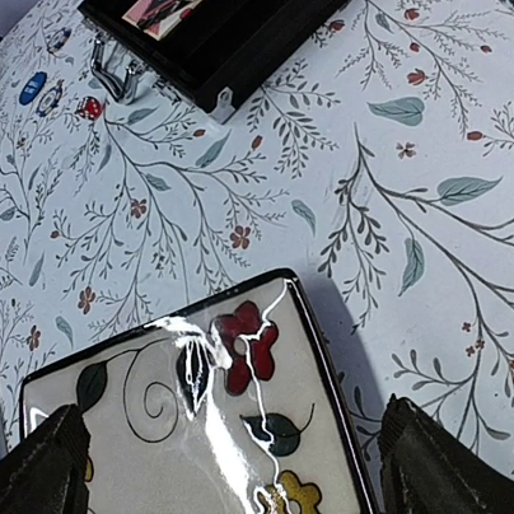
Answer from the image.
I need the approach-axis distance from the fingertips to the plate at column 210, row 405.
The plate at column 210, row 405: 75 mm.
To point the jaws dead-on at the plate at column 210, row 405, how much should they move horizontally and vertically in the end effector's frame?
It's 10 mm left and 85 mm down.
